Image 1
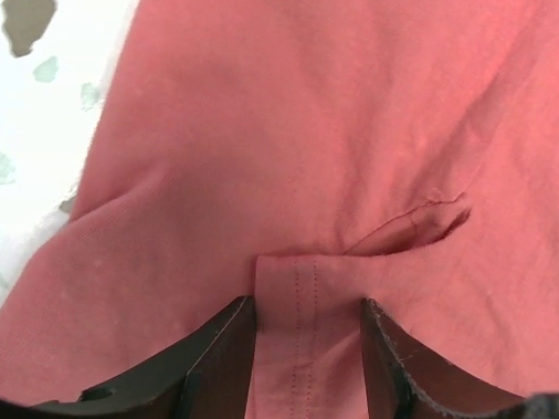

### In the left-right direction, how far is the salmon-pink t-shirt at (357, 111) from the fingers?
For the salmon-pink t-shirt at (357, 111): 17 mm to the right.

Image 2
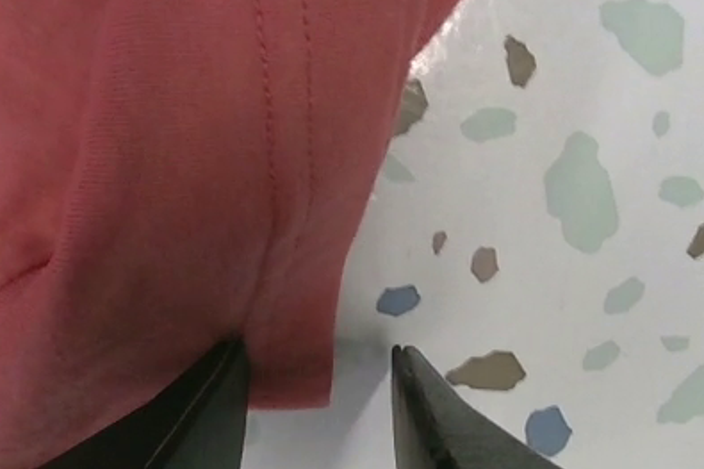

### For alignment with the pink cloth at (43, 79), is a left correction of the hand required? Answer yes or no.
Yes

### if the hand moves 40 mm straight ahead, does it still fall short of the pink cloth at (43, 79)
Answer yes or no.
No

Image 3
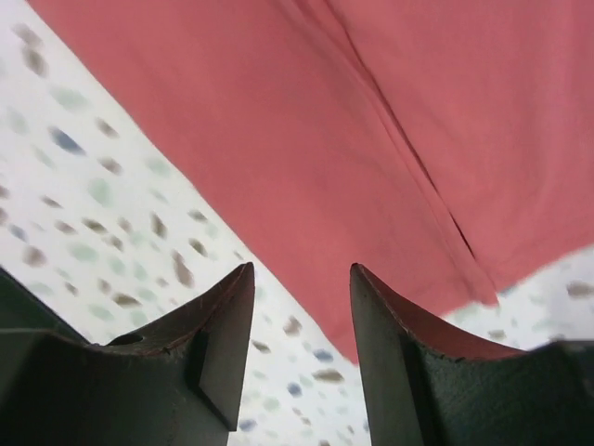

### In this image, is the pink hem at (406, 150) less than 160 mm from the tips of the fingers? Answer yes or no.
Yes

